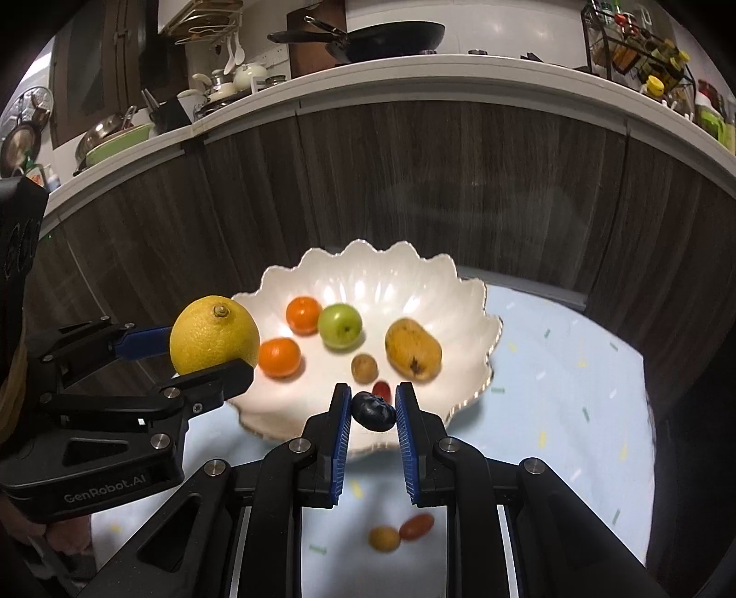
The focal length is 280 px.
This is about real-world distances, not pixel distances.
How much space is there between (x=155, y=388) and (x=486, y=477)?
12.0cm

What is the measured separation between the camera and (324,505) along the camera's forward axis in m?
0.067

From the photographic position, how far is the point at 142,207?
0.500 metres

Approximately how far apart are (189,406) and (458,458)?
0.331 ft

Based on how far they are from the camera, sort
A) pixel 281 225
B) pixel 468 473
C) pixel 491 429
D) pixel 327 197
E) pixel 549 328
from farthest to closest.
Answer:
pixel 281 225
pixel 327 197
pixel 549 328
pixel 491 429
pixel 468 473

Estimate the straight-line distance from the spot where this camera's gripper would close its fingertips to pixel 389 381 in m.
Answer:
0.151

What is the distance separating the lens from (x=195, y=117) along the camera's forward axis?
0.865m

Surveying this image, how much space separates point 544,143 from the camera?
0.309m

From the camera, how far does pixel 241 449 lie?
230 mm

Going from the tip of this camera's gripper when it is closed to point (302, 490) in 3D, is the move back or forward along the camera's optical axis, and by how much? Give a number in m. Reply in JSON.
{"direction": "back", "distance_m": 0.064}

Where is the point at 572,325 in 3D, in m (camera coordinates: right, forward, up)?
(0.261, 0.304, -0.010)

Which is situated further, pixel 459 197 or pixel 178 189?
pixel 178 189

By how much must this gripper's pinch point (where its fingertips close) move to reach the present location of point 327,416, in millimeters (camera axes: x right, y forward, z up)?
(-17, -33, 1)

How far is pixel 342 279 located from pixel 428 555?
32.5 cm

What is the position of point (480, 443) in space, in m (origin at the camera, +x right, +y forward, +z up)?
(0.095, 0.218, -0.110)

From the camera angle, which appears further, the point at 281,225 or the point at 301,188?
the point at 281,225

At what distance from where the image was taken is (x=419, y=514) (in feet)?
0.574

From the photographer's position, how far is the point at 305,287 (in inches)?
14.23

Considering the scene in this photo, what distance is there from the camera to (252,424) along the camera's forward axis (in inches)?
7.27

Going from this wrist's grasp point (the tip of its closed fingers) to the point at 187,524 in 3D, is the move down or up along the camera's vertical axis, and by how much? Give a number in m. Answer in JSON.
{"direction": "down", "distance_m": 0.018}

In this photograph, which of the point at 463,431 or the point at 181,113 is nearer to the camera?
the point at 463,431

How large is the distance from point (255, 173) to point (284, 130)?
5.76 inches

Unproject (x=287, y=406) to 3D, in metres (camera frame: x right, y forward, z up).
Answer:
(-0.082, 0.259, -0.087)

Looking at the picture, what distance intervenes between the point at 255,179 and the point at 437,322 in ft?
1.851

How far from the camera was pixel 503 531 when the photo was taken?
134 mm

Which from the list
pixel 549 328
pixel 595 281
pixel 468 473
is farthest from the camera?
pixel 595 281

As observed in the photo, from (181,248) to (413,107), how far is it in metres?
0.689
